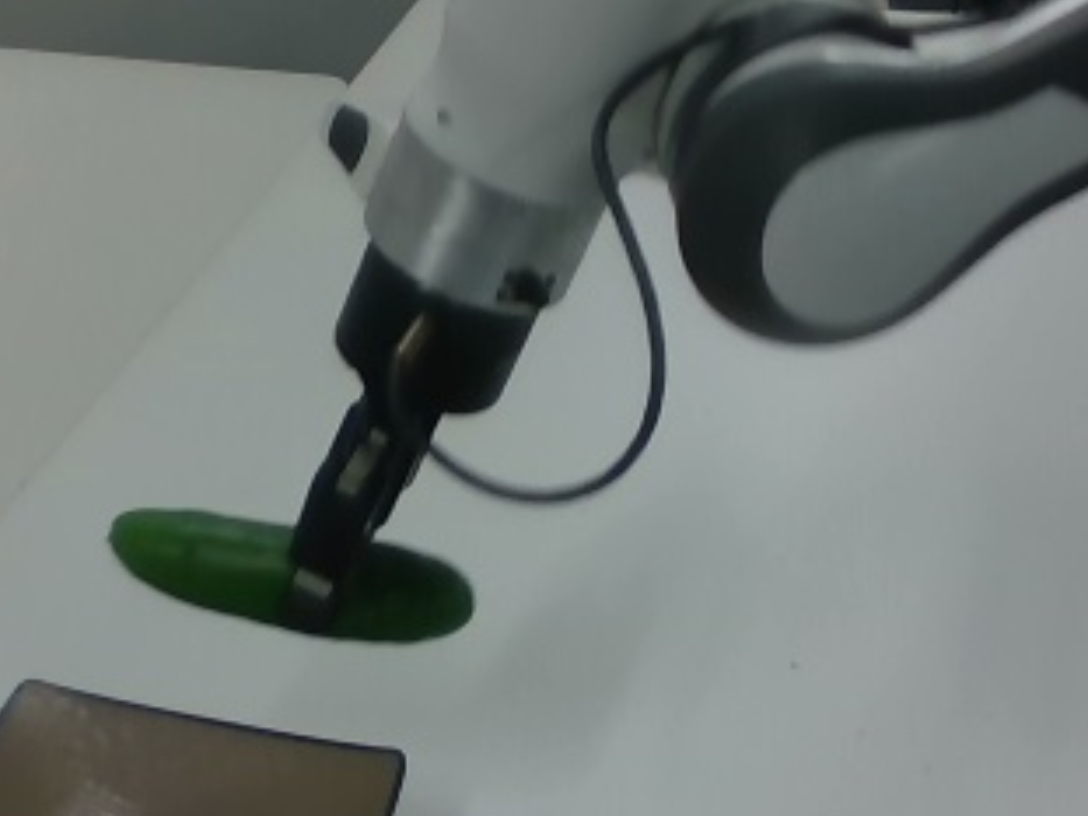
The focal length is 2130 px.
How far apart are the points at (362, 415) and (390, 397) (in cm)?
1.5
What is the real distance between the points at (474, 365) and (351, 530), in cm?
8.2
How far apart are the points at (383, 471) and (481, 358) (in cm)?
6.3
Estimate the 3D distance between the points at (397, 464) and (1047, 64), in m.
0.304
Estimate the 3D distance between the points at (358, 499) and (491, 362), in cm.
7.5
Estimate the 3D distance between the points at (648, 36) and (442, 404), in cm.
16.8
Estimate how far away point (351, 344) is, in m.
0.853
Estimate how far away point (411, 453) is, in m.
0.878
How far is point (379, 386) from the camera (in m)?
0.848
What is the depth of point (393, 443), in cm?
85.6
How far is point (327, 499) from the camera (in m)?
0.847
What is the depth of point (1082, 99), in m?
0.701
